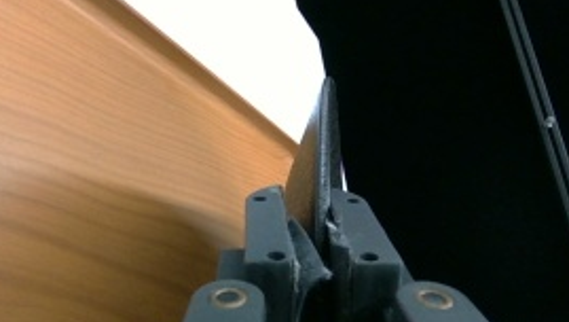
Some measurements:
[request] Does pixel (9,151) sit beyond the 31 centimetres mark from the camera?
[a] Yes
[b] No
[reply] b
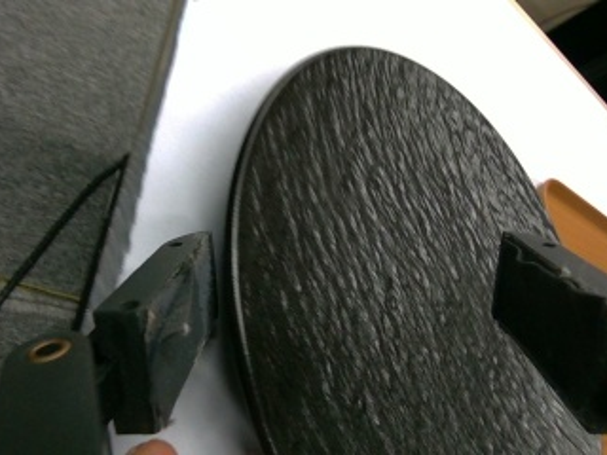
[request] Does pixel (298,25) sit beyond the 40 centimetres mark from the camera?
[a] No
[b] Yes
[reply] a
